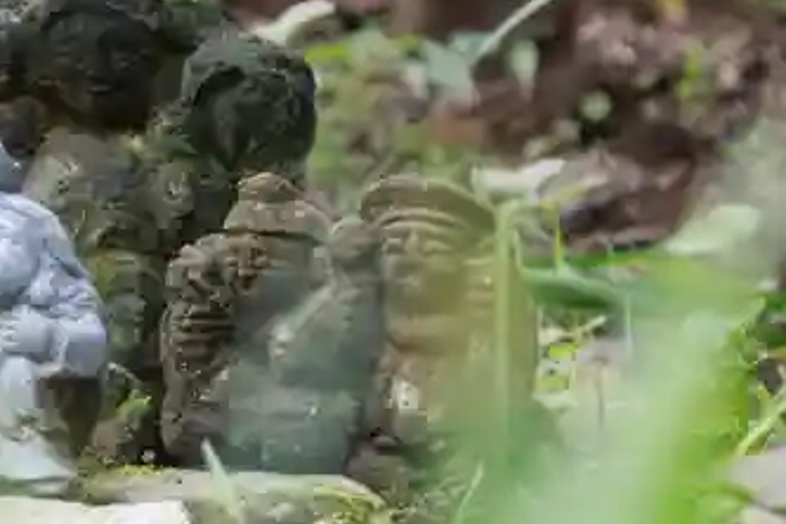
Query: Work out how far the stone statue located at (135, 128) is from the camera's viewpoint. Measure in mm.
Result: About 1693 millimeters from the camera.
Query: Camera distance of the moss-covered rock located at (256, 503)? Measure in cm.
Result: The moss-covered rock located at (256, 503) sits about 148.8 centimeters away.
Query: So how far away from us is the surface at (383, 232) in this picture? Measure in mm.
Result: That's 1537 millimeters.
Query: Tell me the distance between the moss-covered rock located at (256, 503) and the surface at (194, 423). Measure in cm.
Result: About 8.7 centimeters, straight-line.
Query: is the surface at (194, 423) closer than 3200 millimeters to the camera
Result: Yes.
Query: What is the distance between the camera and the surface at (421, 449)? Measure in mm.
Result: 1521 millimeters or so.
